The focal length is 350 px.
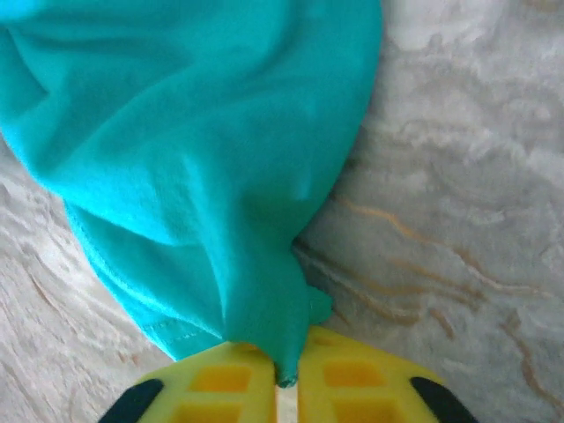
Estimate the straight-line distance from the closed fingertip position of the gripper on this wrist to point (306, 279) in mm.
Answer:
18

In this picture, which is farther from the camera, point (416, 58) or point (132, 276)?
point (132, 276)

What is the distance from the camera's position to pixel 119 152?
0.098 metres

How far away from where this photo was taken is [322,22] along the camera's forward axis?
0.085 metres

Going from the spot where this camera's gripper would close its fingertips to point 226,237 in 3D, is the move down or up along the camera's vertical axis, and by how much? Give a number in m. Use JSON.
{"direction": "up", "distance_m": 0.029}

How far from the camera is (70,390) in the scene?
0.154m

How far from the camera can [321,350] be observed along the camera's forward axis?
75 millimetres

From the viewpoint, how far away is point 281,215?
88 mm

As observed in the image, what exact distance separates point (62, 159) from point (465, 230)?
0.391 feet

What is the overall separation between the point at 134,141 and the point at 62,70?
4.3cm

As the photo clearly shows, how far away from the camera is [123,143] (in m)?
0.099

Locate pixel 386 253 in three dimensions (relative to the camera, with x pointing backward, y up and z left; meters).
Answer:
(-0.086, -0.010, -0.026)

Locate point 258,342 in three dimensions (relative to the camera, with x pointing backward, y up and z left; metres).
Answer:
(-0.078, -0.030, 0.006)

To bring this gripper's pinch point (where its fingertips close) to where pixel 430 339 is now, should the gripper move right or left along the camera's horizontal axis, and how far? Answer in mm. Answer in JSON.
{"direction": "right", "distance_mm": 35}

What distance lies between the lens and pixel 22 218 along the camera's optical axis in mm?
162

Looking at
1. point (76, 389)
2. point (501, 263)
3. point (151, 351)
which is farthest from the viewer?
point (76, 389)

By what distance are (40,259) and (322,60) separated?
15.3 cm

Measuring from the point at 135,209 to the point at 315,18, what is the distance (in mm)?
69

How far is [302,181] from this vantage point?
0.086 metres

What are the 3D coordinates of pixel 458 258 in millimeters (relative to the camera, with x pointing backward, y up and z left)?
(-79, -11, -40)

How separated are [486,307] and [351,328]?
0.107 feet

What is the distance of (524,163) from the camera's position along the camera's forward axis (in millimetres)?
72

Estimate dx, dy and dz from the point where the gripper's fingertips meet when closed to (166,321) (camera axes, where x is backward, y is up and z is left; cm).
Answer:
(-1.7, 0.0, 3.9)

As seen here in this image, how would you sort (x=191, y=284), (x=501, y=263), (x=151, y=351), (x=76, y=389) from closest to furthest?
(x=501, y=263) < (x=191, y=284) < (x=151, y=351) < (x=76, y=389)

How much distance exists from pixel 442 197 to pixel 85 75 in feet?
0.372

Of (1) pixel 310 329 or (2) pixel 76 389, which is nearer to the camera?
(1) pixel 310 329
